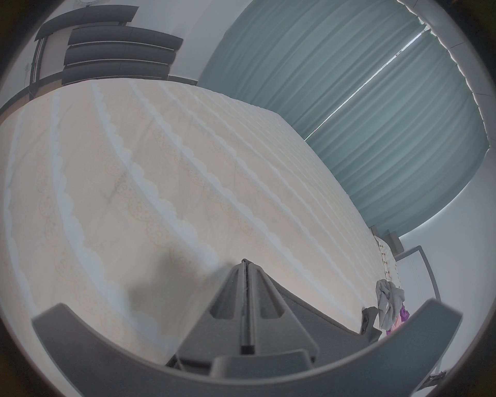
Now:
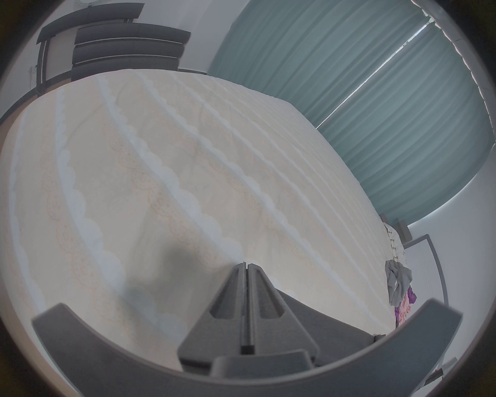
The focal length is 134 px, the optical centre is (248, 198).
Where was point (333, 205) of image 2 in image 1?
[317, 235]
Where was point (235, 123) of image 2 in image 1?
[191, 140]
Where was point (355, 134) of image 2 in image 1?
[346, 145]
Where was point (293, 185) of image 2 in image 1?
[259, 220]
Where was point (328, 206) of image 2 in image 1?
[310, 238]
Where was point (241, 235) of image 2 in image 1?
[160, 309]
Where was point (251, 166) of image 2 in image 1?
[194, 203]
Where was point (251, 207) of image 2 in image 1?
[180, 269]
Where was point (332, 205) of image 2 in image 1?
[315, 236]
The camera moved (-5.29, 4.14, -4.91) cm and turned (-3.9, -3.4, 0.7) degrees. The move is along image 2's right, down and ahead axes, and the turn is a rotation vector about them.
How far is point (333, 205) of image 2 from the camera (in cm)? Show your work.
Same point in image 1: (317, 235)
Lens distortion: too large to triangulate
Depth: about 30.1 cm
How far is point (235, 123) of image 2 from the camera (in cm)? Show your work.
Same point in image 1: (191, 140)
Lens distortion: too large to triangulate
Depth: about 23.6 cm
